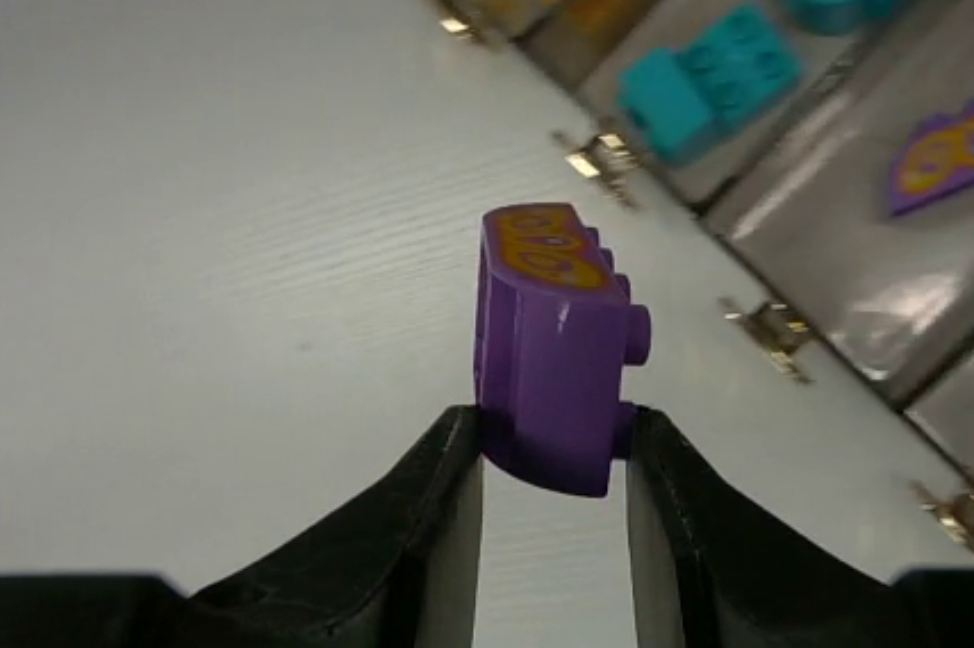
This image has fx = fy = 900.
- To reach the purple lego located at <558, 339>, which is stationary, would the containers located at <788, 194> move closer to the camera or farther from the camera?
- closer
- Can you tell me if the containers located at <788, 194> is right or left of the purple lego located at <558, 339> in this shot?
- right
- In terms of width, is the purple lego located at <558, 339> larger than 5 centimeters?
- no
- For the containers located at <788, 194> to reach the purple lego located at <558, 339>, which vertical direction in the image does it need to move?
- down
